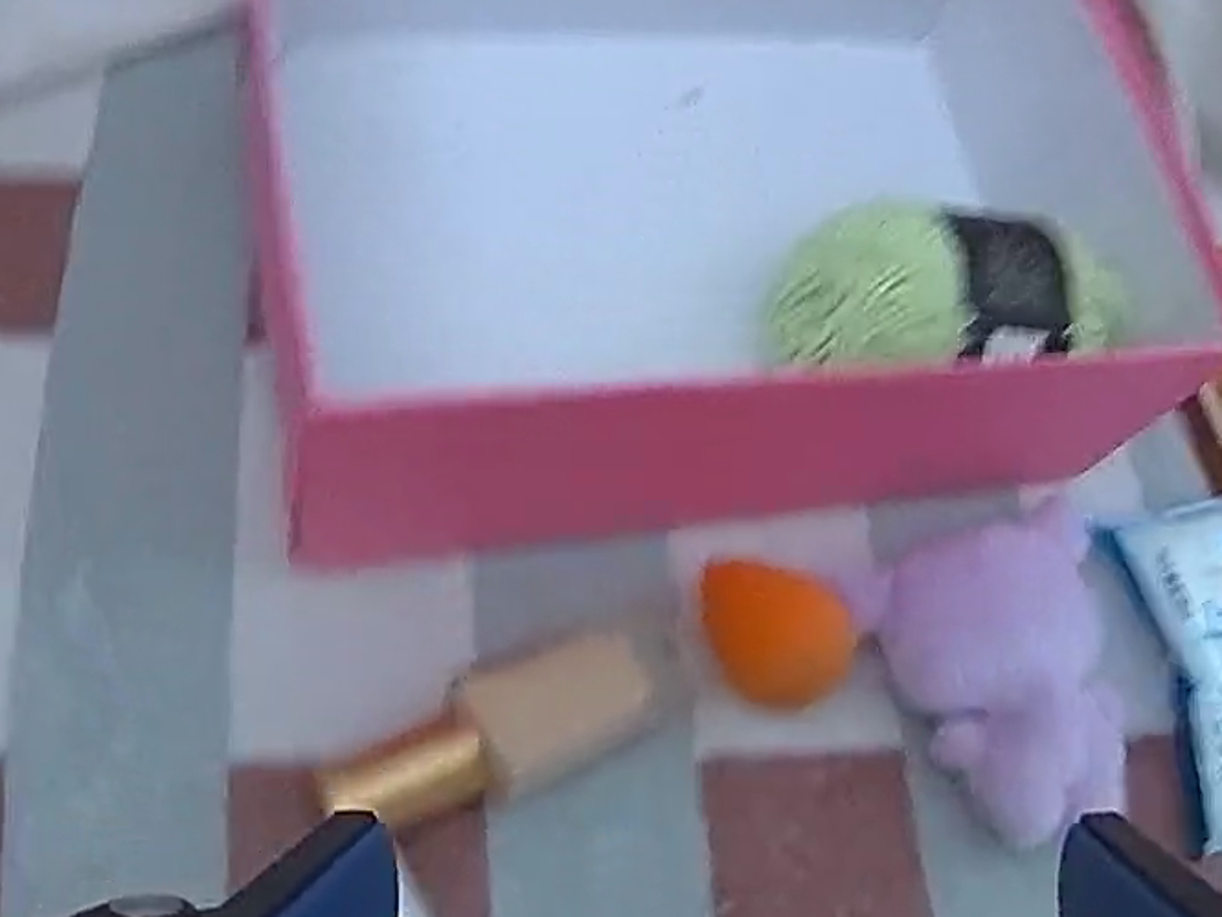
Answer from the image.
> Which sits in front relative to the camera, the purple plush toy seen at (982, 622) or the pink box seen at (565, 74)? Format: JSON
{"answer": "purple plush toy"}
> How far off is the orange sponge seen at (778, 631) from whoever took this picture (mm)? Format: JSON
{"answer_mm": 401}
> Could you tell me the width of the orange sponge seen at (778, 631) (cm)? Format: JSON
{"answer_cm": 5}
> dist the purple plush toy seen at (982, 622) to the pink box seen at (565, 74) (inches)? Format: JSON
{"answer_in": 10}
